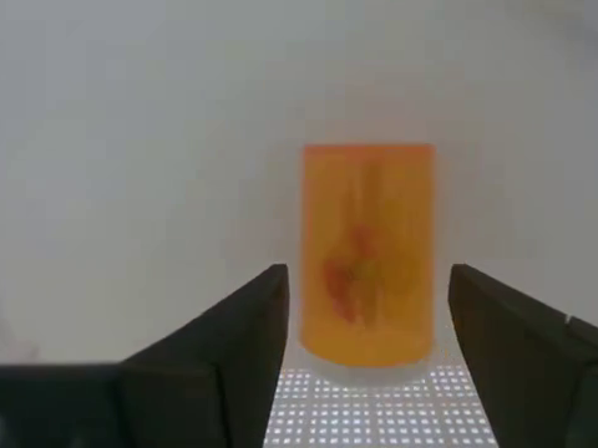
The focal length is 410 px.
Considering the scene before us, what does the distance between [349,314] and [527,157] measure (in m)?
0.080

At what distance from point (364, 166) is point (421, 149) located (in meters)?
0.020

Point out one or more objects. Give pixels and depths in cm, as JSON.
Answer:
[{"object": "orange bottle", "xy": [370, 253], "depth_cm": 13.7}]

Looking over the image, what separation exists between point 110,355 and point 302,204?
0.105 m

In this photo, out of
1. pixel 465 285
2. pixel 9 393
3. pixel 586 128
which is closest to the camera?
pixel 9 393

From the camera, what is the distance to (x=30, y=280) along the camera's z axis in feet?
0.547

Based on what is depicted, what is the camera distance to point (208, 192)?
14.5 cm

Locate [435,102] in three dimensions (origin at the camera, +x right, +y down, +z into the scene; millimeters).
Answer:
(44, -39, 125)

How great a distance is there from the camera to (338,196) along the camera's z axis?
0.443 feet

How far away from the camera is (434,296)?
0.474 ft

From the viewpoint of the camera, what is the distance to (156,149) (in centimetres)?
14.3

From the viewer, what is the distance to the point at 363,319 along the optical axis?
143mm

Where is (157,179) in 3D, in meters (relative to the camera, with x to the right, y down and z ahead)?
(-0.050, -0.016, 0.146)

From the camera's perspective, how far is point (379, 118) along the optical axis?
0.424 ft

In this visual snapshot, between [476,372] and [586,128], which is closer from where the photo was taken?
[476,372]

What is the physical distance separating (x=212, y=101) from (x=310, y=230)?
0.055m

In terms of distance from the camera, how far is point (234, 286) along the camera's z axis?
0.508 feet

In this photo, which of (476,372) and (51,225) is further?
(51,225)
